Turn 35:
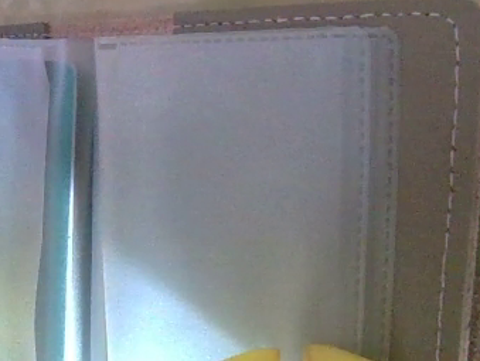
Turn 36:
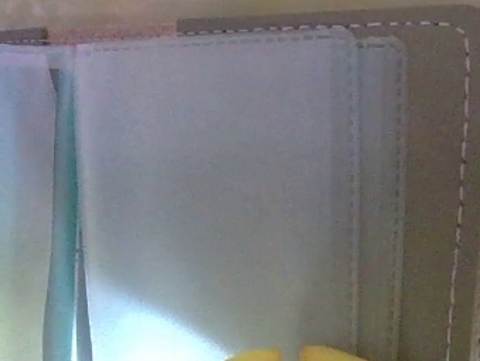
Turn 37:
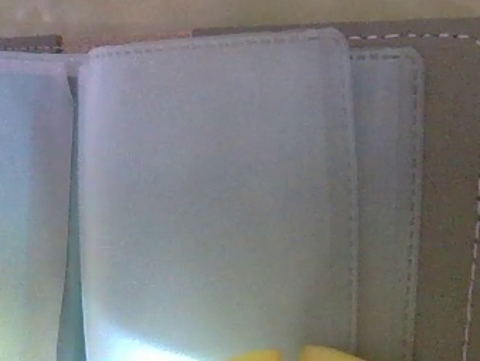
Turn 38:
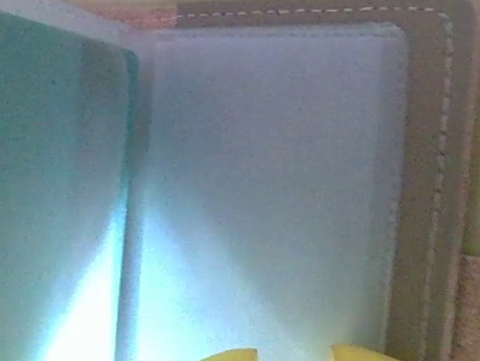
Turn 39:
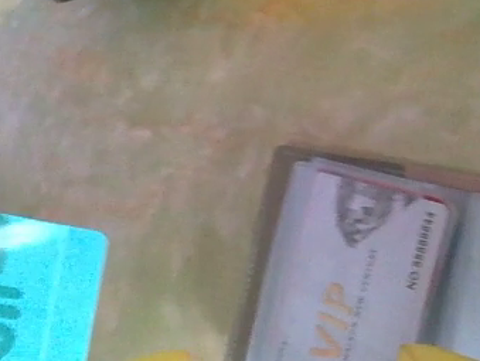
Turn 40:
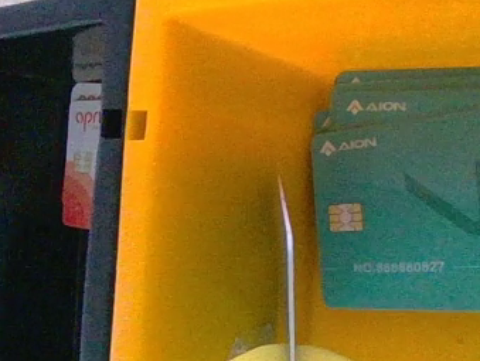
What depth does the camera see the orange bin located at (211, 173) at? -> About 14.1 centimeters.
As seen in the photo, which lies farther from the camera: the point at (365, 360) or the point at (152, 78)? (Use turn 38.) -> The point at (152, 78).
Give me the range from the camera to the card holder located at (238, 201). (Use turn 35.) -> About 9.6 centimeters.
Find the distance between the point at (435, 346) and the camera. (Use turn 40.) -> About 15.8 centimeters.
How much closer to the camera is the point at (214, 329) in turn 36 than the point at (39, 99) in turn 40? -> 12.7 centimeters.
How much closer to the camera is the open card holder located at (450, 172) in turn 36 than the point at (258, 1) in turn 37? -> 2.3 centimeters.
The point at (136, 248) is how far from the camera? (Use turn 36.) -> About 10.7 centimeters.
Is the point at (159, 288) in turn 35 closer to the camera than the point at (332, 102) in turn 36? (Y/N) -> N.
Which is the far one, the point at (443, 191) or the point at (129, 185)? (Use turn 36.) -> The point at (129, 185).
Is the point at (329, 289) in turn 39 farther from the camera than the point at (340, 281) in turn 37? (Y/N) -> Y.
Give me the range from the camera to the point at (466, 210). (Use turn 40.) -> About 14.5 centimeters.
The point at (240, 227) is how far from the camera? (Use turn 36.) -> About 9.5 centimeters.
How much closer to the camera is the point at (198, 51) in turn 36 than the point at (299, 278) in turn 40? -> 7.9 centimeters.
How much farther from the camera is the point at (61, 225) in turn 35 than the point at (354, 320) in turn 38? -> 2.6 centimeters.
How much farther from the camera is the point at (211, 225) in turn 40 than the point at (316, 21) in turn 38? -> 4.5 centimeters.
